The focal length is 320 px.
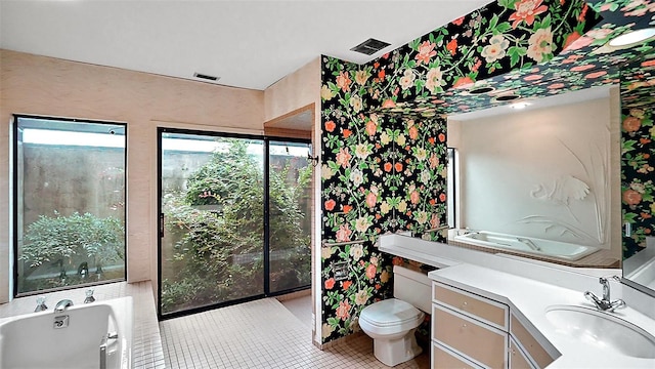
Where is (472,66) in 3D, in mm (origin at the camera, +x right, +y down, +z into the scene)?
(926, -756, 2023)

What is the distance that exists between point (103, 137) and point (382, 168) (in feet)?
8.99

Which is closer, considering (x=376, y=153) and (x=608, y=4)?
(x=608, y=4)

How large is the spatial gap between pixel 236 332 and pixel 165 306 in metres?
0.91

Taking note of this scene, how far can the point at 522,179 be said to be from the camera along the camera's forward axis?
2.25 m

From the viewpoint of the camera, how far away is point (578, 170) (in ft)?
6.49

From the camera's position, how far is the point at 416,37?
2371 millimetres

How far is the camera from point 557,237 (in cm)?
208

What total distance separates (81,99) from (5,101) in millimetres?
504

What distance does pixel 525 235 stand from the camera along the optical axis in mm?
2223

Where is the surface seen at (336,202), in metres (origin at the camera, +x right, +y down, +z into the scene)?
(0.08, 0.16, 2.80)

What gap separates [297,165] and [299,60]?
152 centimetres

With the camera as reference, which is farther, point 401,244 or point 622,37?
point 401,244

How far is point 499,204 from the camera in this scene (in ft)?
7.86

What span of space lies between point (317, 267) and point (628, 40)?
241cm

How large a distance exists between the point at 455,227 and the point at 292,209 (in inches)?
80.9

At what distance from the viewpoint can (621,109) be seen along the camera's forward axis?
1.71m

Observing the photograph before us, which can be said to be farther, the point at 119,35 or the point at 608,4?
the point at 119,35

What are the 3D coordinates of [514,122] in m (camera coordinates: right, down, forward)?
(1.37, -0.45, 2.31)

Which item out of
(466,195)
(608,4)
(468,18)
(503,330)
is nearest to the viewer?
(608,4)

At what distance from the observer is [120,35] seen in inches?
91.7

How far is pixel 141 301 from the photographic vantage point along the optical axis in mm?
2717

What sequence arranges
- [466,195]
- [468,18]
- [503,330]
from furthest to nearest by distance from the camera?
[466,195] > [468,18] > [503,330]
